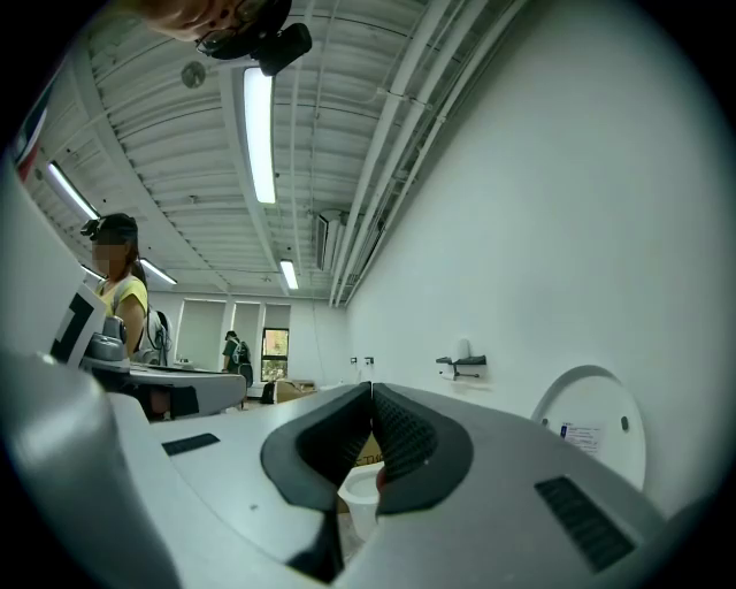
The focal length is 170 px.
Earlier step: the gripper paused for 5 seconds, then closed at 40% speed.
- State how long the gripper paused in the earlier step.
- The gripper paused for 5 seconds.
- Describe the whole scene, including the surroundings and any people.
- A grey gripper with black textured finger pads fills the foreground of a fisheye view of a white-walled room. People wearing headgear are visible, including one in a yellow top on the left, and another person stands in the background near the windows. Long ceiling lights and exposed pipes run overhead, and a white toilet with its lid raised seems to be on the right.
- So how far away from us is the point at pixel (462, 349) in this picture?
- 93 cm
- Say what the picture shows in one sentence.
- A fisheye view past a grey gripper with black pads shows a white room with ceiling lights, pipes and a few people.
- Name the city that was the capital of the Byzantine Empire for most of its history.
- Constantinople was the capital of the Byzantine Empire for most of its history.
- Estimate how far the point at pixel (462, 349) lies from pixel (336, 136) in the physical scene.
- 217 cm
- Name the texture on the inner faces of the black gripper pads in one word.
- Textured
